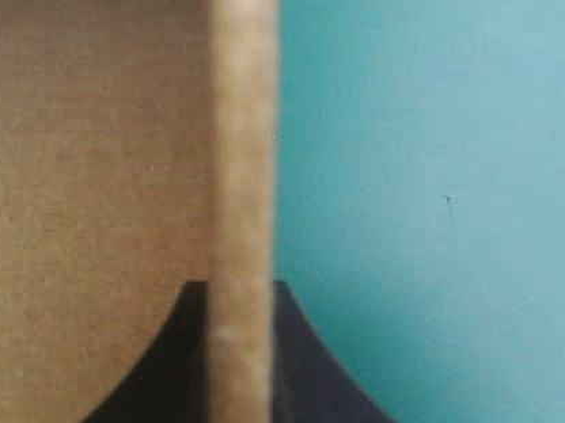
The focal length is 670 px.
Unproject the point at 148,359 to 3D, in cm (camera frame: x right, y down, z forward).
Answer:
(-1.8, 2.0, 9.1)

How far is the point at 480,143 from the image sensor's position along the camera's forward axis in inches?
15.65

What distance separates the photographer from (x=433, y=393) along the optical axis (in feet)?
1.212

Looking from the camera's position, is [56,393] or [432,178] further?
[432,178]

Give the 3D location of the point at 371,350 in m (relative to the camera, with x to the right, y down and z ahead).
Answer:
(0.048, 0.075, 0.381)

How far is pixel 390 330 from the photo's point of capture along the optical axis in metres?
0.382

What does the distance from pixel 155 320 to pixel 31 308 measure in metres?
0.029

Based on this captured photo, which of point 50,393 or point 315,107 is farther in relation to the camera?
point 315,107

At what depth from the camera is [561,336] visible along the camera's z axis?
1.192 feet

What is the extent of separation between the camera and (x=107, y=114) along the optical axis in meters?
0.149

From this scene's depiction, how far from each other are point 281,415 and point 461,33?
379 mm

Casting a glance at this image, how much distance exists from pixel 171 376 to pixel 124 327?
7.6cm

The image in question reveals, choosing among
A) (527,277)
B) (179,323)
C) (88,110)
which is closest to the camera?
(179,323)

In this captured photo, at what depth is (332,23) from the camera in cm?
43.9

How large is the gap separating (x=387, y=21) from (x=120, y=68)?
0.316 meters

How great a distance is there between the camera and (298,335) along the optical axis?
0.100 meters

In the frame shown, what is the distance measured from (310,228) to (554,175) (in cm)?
13.7

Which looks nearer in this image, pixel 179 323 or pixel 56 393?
pixel 179 323

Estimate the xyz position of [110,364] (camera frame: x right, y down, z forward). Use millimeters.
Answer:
(-41, 36, 162)

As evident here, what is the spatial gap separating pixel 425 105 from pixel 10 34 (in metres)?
0.305

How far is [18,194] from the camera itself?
0.152m

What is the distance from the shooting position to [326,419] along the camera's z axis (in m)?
0.079

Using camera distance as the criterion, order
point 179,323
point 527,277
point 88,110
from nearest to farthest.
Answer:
point 179,323, point 88,110, point 527,277
